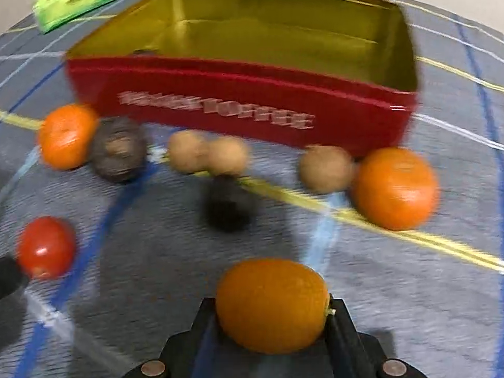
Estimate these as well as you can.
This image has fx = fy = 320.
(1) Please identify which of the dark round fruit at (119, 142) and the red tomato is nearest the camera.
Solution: red tomato
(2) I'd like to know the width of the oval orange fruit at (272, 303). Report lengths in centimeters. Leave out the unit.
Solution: 3.8
